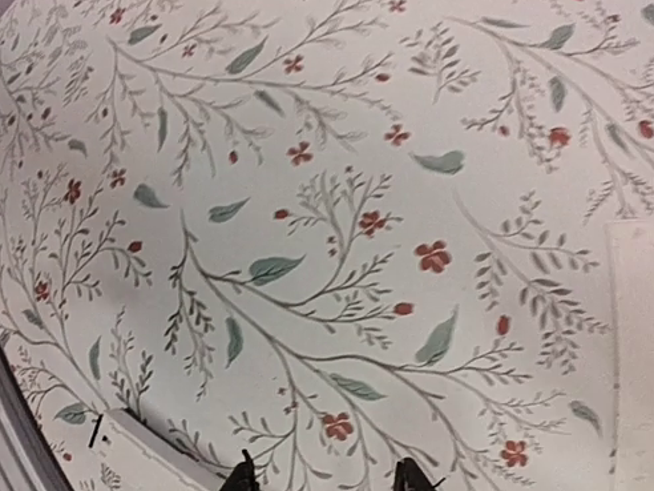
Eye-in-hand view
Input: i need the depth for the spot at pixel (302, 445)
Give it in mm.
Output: 215 millimetres
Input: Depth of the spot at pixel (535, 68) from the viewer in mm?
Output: 222 millimetres
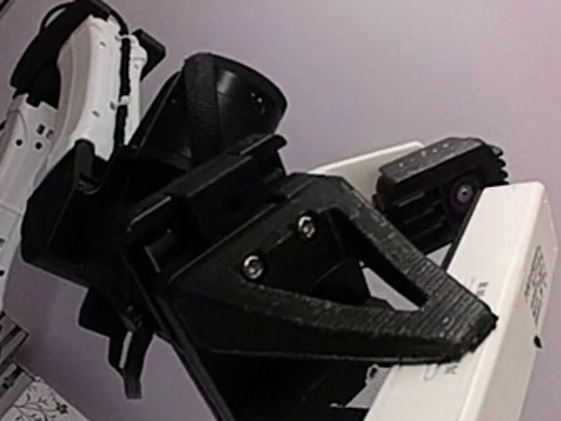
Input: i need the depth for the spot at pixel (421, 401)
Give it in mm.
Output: 110 millimetres
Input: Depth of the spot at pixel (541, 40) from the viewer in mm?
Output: 586 millimetres
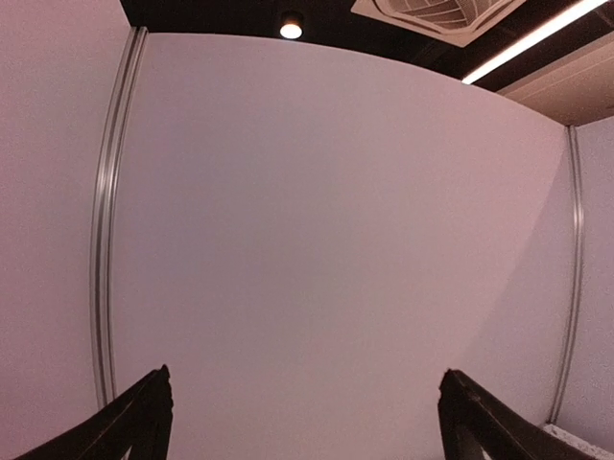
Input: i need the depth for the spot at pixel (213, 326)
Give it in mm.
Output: 544 millimetres
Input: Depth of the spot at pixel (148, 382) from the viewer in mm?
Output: 81 millimetres
